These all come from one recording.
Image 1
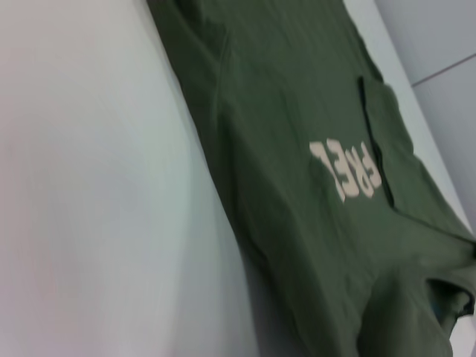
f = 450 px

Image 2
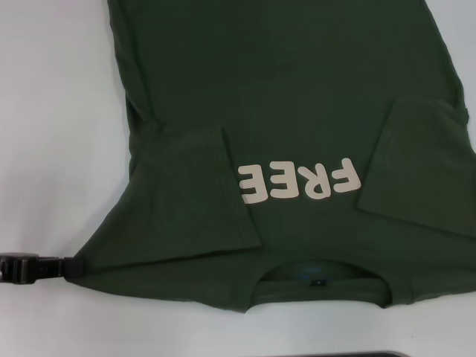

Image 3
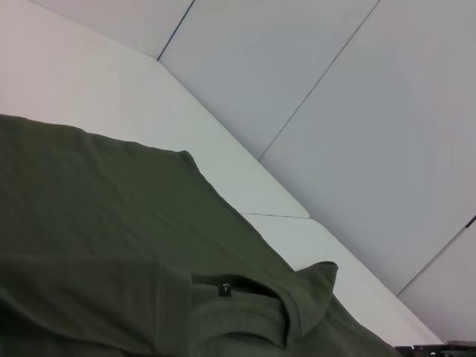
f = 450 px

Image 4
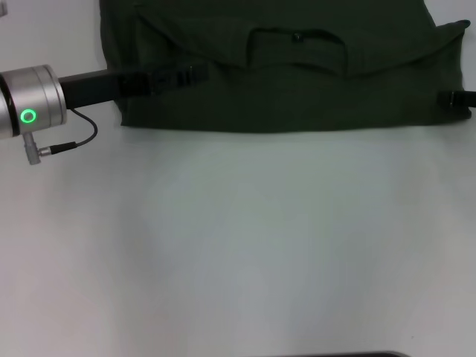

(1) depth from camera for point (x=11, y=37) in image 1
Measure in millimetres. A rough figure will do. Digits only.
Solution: 181
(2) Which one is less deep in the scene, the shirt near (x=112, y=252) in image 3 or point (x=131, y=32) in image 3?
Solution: shirt near (x=112, y=252) in image 3
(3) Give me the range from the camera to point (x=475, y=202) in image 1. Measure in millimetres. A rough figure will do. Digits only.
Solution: 877
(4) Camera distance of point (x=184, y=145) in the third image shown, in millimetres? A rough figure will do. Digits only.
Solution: 745
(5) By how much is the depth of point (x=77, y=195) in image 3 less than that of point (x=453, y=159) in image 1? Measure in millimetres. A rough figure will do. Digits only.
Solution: 469
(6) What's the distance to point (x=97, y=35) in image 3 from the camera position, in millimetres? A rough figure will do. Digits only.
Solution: 962
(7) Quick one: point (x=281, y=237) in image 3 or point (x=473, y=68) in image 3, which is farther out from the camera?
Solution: point (x=473, y=68) in image 3
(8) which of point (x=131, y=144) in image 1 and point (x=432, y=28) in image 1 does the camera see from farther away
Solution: point (x=432, y=28) in image 1
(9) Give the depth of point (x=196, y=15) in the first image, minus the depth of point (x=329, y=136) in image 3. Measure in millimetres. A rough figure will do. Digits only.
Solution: -633
